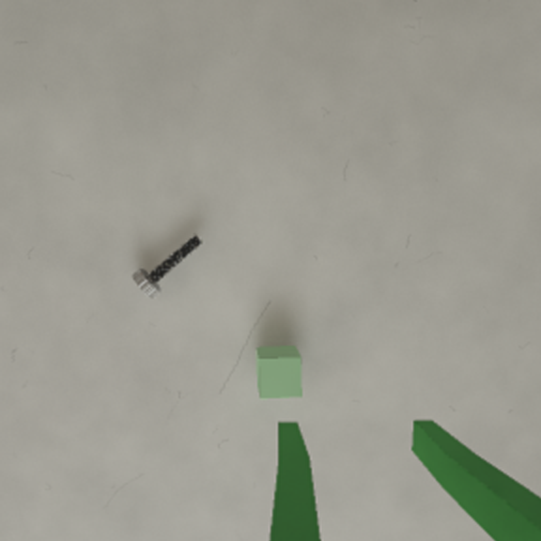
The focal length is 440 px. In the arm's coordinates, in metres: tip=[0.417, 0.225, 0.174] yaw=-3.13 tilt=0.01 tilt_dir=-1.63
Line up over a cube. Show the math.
Cube: at (278, 372)
Spot straight below the gripper: (298, 343)
Offset right in the image ≈ -0.011 m
Offset up in the image ≈ -0.008 m
Image right, in the arm's axes = (cos(yaw), sin(yaw)) = (cos(-3.13), sin(-3.13)) = (-1.000, -0.012)
Image up, in the arm's axes = (-sin(yaw), cos(yaw)) = (0.012, -1.000)
Move = offset right × image right + offset up × image up = -0.011 × (-1.000, -0.012) + (-0.008) × (0.012, -1.000) = (0.011, 0.008) m
Goal = tip + move = (0.417, 0.225) + (0.011, 0.008) = (0.428, 0.233) m
Length of the move = √(0.011² + 0.008²) = 0.014 m
Already lined up (within 0.02 m)? 0.014 < 0.02, so yes
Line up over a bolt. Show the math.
Bolt: at (164, 267)
Spot straight below the gripper: (298, 343)
Offset right in the image ≈ -0.063 m
Offset up in the image ≈ 0.040 m
Image right, in the arm's axes = (cos(yaw), sin(yaw)) = (cos(-3.13), sin(-3.13)) = (-1.000, -0.012)
Image up, in the arm's axes = (-sin(yaw), cos(yaw)) = (0.012, -1.000)
Move = offset right × image right + offset up × image up = -0.063 × (-1.000, -0.012) + 0.040 × (0.012, -1.000) = (0.063, -0.039) m
Goal = tip + move = (0.417, 0.225) + (0.063, -0.039) = (0.480, 0.186) m
Length of the move = √(0.063² + (-0.039)²) = 0.074 m
Already lined up (within 0.02 m)? 0.074 ≥ 0.02, so no
